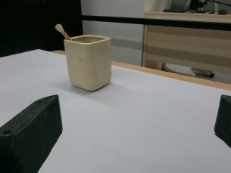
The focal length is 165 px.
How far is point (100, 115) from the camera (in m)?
0.287
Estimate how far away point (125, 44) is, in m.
1.636
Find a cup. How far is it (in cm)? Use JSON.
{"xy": [89, 61], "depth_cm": 32.4}
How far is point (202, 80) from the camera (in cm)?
48.1
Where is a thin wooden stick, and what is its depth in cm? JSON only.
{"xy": [62, 31], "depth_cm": 33.1}
